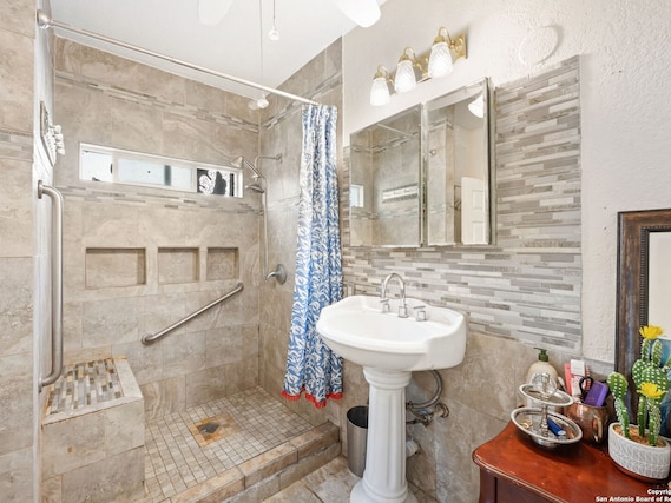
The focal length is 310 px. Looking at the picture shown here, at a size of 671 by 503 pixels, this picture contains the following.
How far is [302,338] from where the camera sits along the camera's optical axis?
1900 millimetres

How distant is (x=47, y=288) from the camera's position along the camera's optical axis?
1.50 m

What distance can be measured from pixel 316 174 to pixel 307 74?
841 millimetres

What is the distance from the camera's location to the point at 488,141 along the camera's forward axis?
4.18 ft

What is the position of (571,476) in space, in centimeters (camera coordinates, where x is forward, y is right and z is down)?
(82, 60, 57)

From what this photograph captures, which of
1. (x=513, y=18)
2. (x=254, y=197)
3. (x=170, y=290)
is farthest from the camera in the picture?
(x=254, y=197)

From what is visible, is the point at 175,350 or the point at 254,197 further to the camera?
the point at 254,197

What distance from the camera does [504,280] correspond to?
4.15ft

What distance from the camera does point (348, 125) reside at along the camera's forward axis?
191 centimetres

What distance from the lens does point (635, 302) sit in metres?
0.96

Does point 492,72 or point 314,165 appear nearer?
point 492,72

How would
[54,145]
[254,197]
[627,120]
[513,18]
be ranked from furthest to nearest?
[254,197] → [54,145] → [513,18] → [627,120]

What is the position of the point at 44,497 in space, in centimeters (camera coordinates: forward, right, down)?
(127, -126, 107)

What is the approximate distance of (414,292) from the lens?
159 cm

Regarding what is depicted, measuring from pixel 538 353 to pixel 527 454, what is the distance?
390 millimetres

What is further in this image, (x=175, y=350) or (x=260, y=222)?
(x=260, y=222)

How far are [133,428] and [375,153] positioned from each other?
191 centimetres

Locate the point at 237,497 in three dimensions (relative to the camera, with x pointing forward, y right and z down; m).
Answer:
(1.52, -0.49, 1.23)

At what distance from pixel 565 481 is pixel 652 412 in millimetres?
277

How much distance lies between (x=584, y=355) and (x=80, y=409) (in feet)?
6.83

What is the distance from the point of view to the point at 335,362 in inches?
76.2

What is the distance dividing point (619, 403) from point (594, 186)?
0.65m

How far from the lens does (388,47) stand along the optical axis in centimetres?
169
